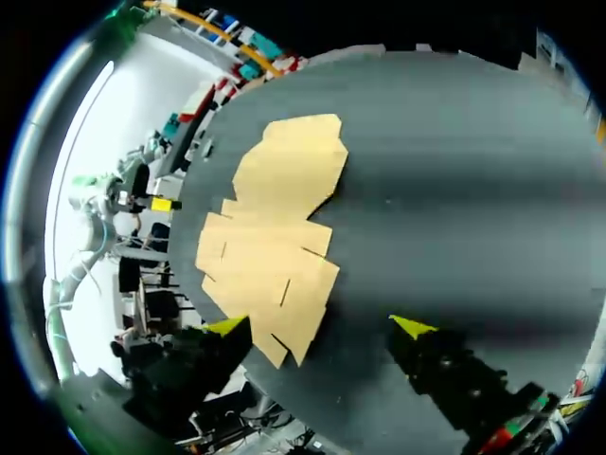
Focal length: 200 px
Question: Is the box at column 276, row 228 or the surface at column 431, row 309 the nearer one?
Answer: surface at column 431, row 309

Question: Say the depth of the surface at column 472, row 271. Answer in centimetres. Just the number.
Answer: 15.4

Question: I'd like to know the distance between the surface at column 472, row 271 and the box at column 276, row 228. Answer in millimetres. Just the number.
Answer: 272

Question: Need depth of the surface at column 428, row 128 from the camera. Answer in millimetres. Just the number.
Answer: 195

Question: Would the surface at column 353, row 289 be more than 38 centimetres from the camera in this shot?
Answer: no

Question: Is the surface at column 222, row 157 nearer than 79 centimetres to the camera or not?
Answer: yes

